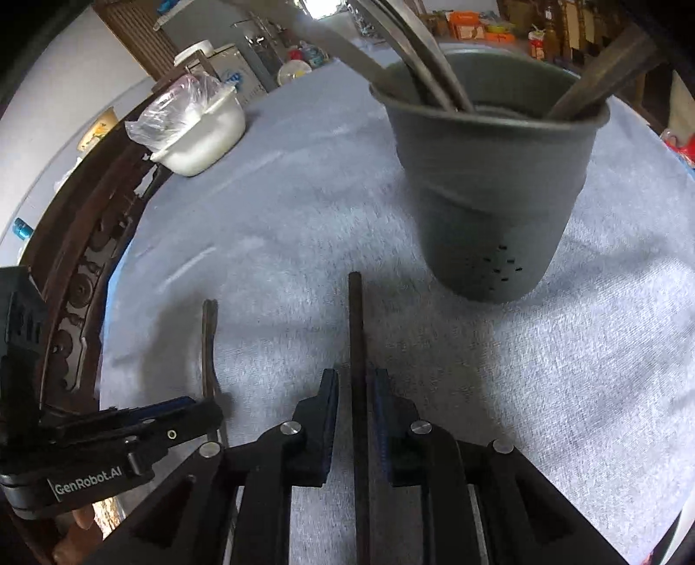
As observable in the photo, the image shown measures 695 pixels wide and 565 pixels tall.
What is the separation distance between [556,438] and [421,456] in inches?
2.80

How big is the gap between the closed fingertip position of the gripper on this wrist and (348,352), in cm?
1.5

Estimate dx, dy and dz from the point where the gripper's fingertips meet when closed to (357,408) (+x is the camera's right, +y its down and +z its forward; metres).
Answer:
(0.002, 0.011, -0.010)

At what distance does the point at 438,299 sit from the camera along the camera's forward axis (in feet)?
0.420

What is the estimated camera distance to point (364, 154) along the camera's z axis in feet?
0.653

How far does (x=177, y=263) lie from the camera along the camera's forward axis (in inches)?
9.31

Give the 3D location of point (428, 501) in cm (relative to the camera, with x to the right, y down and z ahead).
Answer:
(1.9, 4.9, 5.2)

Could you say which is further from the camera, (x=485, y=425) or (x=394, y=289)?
(x=394, y=289)

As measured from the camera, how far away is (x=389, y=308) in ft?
0.444

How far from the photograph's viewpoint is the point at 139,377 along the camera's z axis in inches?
7.47

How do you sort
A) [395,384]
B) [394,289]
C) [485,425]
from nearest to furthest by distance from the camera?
[485,425], [395,384], [394,289]

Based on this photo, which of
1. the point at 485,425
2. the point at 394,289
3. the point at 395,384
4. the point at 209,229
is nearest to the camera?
the point at 485,425

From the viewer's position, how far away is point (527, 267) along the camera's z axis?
0.296ft

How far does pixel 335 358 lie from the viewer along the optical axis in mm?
134

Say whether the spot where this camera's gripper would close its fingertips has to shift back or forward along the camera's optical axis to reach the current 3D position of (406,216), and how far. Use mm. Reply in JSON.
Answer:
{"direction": "forward", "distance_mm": 27}

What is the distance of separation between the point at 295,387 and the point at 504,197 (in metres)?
0.126

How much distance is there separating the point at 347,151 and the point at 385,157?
0.044 metres

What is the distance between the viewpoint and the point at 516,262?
0.285ft

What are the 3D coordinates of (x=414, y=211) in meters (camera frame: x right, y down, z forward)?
(0.040, -0.060, 0.156)

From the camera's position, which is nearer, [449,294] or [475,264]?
[475,264]

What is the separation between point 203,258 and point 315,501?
215 millimetres

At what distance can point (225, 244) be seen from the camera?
0.213m

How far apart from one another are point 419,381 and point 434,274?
55mm

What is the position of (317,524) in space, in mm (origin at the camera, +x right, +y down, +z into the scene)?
(-16, 107, 99)

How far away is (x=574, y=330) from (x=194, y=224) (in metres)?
0.347

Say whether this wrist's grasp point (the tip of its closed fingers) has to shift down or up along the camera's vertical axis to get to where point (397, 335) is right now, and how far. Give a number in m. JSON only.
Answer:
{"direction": "up", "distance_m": 0.023}

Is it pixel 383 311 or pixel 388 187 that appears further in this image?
pixel 388 187
